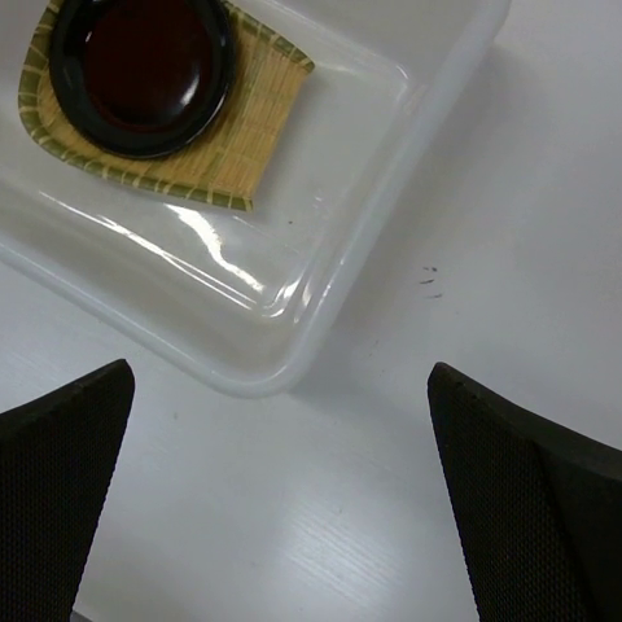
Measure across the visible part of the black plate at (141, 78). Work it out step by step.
Physical span ≈ 14.2 cm
Edges: (52, 79), (232, 79)
Span in the image = 232 − 52 = 180 px
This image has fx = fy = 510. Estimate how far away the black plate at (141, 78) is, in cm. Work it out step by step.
Depth = focal length × physical span / span in the image = 510 × 14.2 / 180 = 40.2 cm
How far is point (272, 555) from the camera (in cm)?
42.5
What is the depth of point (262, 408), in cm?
42.4
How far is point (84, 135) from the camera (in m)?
0.393
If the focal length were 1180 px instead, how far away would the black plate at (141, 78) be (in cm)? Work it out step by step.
Depth = focal length × physical span / span in the image = 1180 × 14.2 / 180 = 93.1 cm
